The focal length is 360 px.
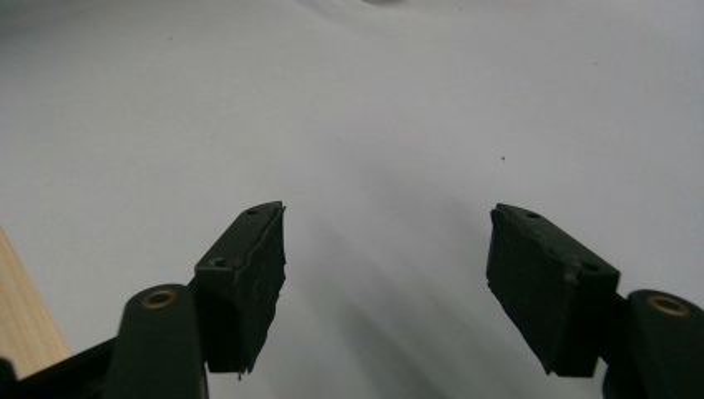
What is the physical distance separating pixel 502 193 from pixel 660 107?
0.09 metres

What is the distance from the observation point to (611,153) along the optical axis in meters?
0.15

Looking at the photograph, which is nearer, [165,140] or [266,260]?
[266,260]

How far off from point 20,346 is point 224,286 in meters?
0.12

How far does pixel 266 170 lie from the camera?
16.4 centimetres

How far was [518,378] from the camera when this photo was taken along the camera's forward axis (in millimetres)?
111

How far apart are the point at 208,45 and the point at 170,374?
21.9 centimetres

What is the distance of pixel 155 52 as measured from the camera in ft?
0.73

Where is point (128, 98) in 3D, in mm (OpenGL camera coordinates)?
(-125, 56, -201)

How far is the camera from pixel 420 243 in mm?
139

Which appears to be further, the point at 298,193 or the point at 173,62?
the point at 173,62

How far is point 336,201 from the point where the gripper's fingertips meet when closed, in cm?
4.3

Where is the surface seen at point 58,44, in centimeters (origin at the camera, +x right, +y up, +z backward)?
(-19.4, 10.3, -23.8)

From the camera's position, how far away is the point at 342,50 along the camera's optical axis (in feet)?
0.67

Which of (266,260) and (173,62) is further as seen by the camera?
(173,62)

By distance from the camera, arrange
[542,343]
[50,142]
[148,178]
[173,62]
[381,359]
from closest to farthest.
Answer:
[542,343], [381,359], [148,178], [50,142], [173,62]

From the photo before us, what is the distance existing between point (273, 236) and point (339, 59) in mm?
147

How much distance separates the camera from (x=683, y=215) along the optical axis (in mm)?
134

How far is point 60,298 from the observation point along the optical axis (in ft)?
0.46

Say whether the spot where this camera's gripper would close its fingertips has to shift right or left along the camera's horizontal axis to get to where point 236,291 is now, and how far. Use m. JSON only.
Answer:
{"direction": "left", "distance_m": 0.029}

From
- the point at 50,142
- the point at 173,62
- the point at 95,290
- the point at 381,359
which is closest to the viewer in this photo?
the point at 381,359

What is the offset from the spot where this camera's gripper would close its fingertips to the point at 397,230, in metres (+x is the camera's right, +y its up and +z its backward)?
(0.009, -0.006, -0.030)

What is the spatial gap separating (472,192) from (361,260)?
0.05 metres

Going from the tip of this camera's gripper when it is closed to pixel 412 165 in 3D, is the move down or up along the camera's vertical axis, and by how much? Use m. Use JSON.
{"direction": "up", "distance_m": 0.021}

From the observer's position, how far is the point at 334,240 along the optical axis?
5.61 inches

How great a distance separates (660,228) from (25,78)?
13.25 inches

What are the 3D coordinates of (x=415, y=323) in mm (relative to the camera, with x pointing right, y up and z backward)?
(22, -42, -123)
